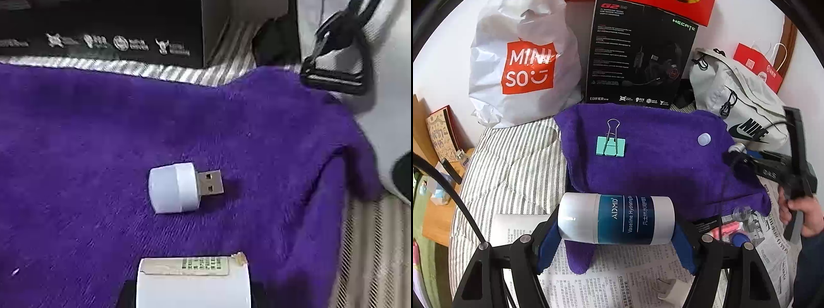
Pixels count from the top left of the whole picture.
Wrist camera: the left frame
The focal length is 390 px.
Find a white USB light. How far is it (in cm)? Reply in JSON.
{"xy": [176, 189], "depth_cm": 18.2}
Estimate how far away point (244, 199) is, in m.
0.19
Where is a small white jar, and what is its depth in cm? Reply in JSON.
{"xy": [194, 304], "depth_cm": 10.3}
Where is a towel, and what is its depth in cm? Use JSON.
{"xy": [35, 244], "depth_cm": 18.6}
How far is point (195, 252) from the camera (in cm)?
17.8
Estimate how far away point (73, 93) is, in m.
0.23
